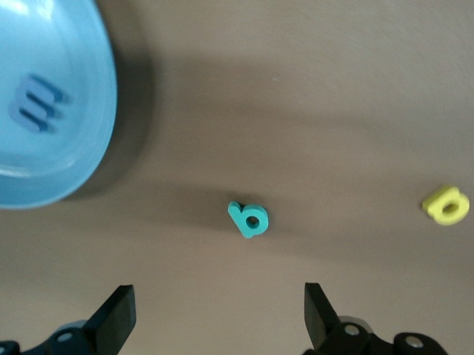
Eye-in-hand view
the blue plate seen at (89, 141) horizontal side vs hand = left
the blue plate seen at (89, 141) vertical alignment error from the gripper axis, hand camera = up: 0.09 meters
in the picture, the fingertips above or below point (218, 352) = above
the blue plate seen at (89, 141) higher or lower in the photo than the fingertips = higher
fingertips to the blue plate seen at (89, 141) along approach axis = 0.05 meters
